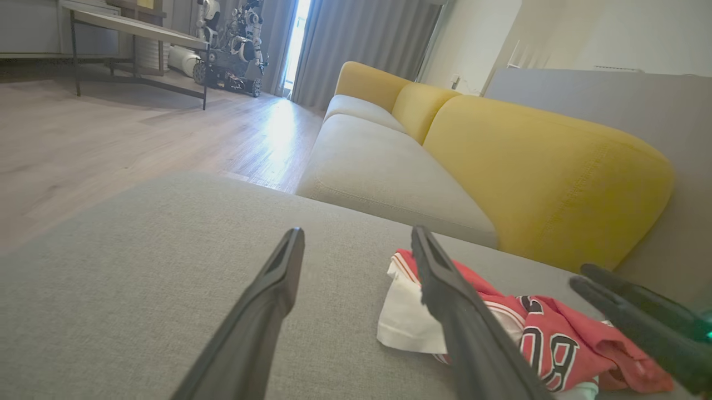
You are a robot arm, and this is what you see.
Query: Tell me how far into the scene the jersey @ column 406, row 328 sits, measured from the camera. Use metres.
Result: 0.245
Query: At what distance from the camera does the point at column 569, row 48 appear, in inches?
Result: 57.5
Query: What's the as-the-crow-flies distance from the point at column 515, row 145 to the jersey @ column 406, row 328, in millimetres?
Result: 827
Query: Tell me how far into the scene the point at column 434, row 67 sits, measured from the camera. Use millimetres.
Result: 2839
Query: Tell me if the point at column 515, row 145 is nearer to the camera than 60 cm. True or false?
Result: false
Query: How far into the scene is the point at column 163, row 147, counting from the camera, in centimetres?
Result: 128.7
